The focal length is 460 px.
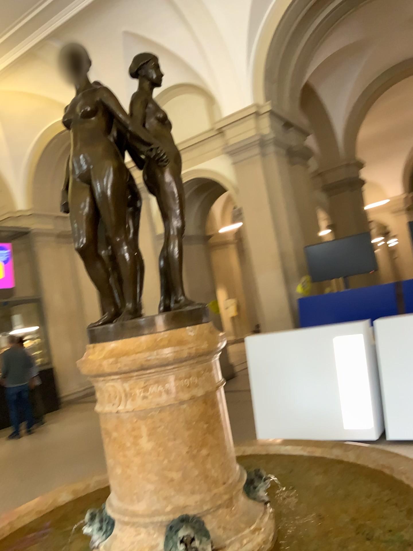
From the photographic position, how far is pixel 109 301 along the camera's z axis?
1624 millimetres

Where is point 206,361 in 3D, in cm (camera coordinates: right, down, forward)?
(0, 29, 152)

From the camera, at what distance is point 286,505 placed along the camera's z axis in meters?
1.71

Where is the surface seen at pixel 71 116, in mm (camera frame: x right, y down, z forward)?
(-468, -541, 1578)

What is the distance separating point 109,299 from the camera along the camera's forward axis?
1.63 metres

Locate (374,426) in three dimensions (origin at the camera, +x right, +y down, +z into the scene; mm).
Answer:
(1612, 1469, 4438)

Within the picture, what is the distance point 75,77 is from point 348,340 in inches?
145

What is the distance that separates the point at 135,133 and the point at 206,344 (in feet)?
2.46

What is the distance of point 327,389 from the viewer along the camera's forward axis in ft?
15.4

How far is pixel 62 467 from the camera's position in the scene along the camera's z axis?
2.47m

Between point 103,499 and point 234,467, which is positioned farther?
point 103,499

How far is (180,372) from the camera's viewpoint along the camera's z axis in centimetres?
147

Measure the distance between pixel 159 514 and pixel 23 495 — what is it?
107 cm

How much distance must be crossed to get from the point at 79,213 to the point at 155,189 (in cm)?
28

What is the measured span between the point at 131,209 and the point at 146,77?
496 millimetres

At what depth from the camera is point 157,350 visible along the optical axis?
1440 mm

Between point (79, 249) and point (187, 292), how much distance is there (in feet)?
1.42

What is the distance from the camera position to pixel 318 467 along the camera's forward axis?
2.09 m

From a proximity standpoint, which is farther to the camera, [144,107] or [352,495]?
[352,495]

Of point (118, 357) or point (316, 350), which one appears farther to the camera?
point (316, 350)

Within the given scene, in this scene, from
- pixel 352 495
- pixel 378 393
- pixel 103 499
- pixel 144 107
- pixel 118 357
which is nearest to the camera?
pixel 118 357

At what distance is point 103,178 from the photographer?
4.91 feet

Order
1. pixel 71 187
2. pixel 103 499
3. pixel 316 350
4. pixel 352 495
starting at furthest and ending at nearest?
pixel 316 350
pixel 103 499
pixel 352 495
pixel 71 187
